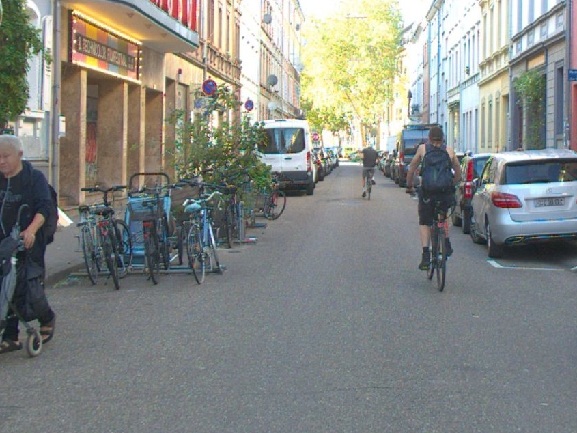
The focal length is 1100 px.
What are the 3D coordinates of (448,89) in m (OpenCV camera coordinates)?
(10.04, -7.58, 68.13)

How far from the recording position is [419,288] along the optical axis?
12.4 meters

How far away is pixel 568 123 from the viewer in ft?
97.9

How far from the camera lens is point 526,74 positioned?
3620 centimetres

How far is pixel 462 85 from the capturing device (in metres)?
60.9

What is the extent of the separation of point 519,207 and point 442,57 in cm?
6057

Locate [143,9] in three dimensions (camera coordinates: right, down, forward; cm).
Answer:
(-308, -421, 2357)

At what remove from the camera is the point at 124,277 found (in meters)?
12.9

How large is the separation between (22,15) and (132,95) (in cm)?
1210

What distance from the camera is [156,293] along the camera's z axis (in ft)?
40.6

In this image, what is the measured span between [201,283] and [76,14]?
1133 centimetres

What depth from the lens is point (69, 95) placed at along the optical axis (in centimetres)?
2372

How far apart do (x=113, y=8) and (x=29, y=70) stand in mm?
2803

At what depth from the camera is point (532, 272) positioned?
1471 cm

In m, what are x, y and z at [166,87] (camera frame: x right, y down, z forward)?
(-3.99, -4.06, 36.49)

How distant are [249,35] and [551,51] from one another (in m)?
30.5

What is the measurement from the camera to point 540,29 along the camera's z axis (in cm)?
3482

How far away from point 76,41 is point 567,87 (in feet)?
47.2
